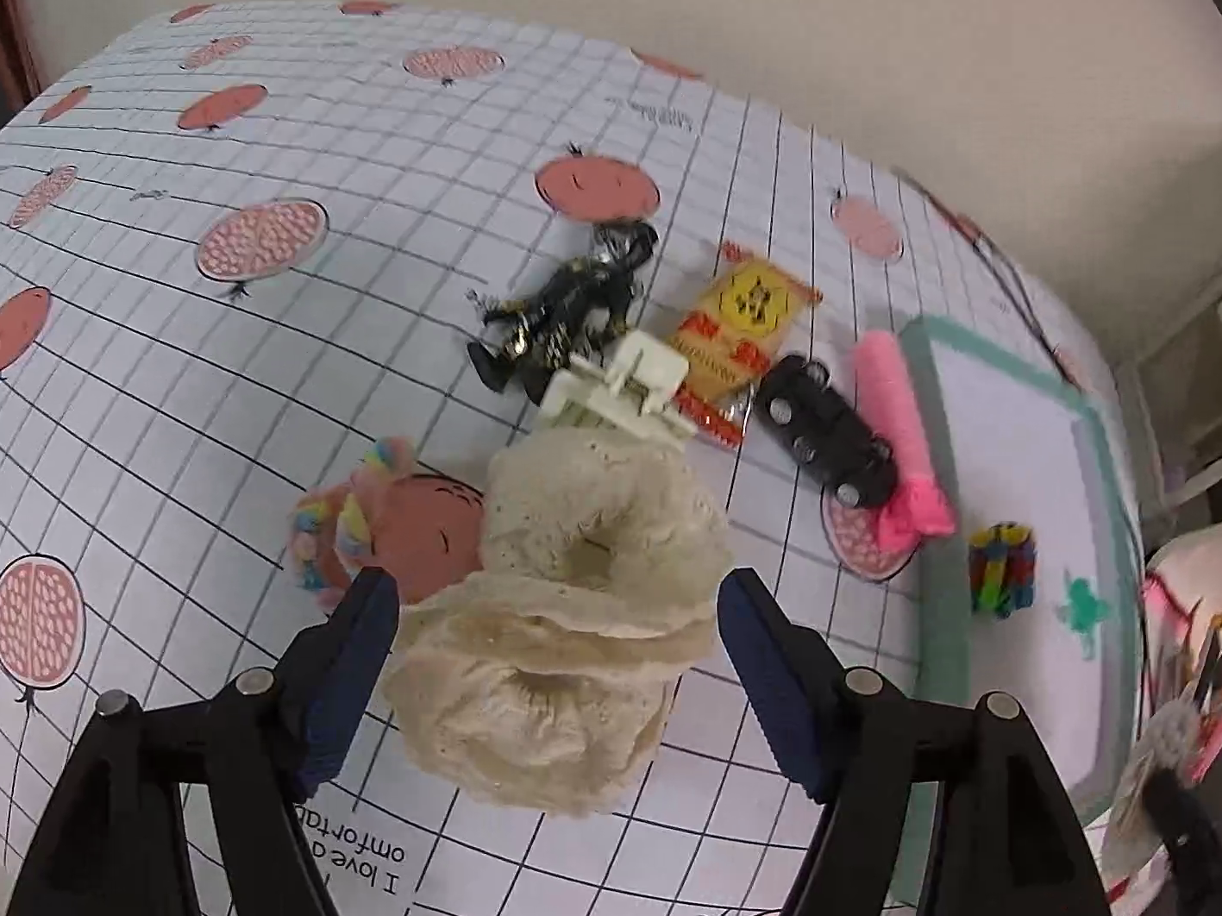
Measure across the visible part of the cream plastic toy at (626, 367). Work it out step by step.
True size ≈ 3.2 cm
Opposite edges: (616, 428), (632, 331)
Apparent size = sqrt((632 - 616)^2 + (428 - 331)^2) = 98 px
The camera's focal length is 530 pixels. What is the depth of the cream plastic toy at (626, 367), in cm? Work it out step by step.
Depth = focal length * true size / apparent size = 530 * 3.2 / 98 = 17.3 cm
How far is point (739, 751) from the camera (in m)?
0.160
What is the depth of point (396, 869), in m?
0.128
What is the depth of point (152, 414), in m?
0.180
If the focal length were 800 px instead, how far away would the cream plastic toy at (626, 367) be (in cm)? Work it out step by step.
Depth = focal length * true size / apparent size = 800 * 3.2 / 98 = 26.1 cm
